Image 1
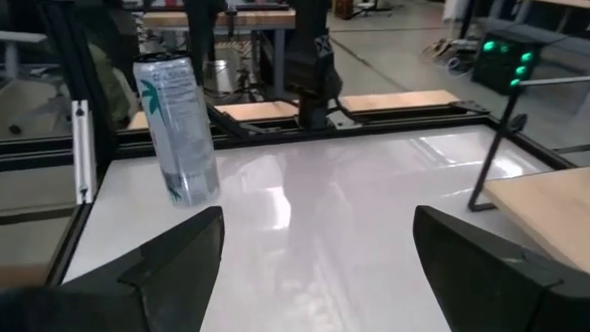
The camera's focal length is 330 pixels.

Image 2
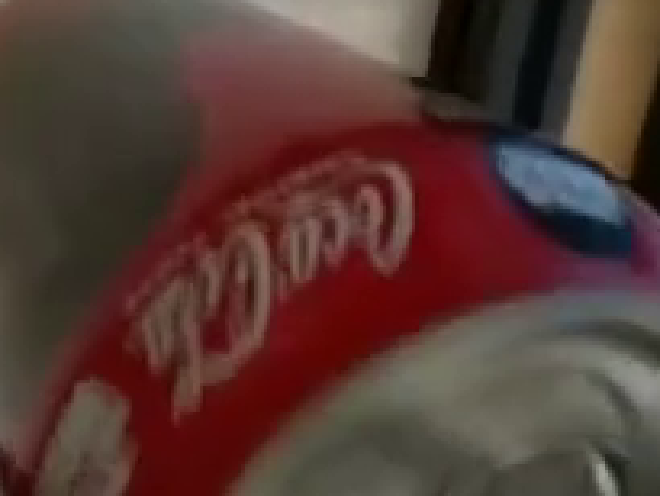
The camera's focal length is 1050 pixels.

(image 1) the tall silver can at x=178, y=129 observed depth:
322 millimeters.
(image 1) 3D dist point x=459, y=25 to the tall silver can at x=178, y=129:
4470 millimeters.
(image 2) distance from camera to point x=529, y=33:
189 millimeters.
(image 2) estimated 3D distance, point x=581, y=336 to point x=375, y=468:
16 millimeters.
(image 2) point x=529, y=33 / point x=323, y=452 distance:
137 millimeters.
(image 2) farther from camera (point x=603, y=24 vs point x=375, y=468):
Point x=603, y=24.
